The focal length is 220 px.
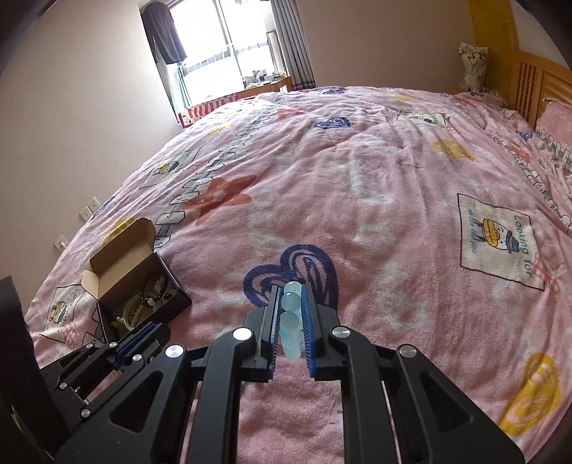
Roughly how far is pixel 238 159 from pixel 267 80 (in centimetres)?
181.3

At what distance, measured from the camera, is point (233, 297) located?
0.27 m

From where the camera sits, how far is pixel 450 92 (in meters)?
1.09

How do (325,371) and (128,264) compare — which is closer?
(325,371)

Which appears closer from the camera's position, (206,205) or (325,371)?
(325,371)

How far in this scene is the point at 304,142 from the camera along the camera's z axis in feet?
1.79

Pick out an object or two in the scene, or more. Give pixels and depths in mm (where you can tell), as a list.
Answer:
- wooden headboard (536,86)
- box (171,306): 254 mm
- light blue bead bracelet (289,303)

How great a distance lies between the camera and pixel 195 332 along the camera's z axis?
0.24 m

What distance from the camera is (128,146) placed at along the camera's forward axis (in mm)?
1328

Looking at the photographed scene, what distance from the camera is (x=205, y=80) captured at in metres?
2.21

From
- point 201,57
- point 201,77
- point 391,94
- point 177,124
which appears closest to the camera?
point 391,94

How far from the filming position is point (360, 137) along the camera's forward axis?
1.712ft

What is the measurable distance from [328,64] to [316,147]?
148.0cm

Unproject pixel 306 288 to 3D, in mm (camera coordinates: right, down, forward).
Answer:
(10, 28, 114)

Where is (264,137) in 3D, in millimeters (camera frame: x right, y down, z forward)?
(-72, -294, 611)

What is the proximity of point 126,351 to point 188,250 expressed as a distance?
241 millimetres

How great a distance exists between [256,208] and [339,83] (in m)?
1.70

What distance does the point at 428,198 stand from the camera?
1.030 ft
